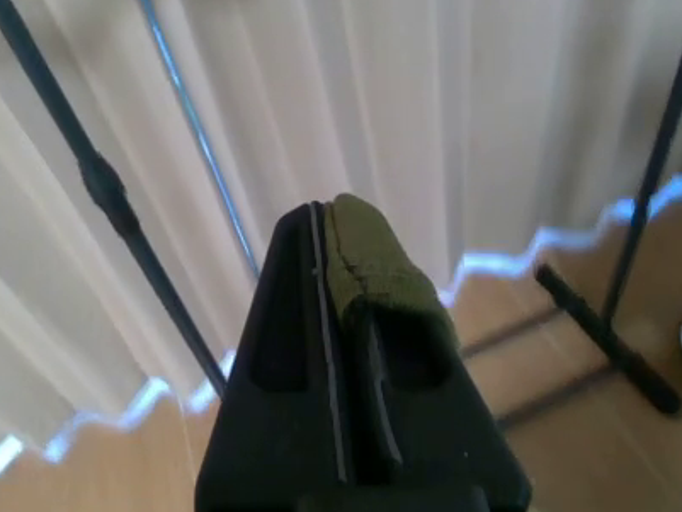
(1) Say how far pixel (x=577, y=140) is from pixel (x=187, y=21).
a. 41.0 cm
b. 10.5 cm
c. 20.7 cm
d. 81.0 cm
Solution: d
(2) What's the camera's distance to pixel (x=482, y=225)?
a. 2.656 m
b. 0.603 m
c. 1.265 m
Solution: c
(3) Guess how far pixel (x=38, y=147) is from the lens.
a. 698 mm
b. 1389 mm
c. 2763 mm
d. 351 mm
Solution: a
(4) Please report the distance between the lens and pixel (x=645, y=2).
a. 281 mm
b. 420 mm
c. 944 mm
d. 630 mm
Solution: c
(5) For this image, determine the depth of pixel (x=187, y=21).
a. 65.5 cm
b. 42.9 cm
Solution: a
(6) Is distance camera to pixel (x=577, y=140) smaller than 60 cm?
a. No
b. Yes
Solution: a
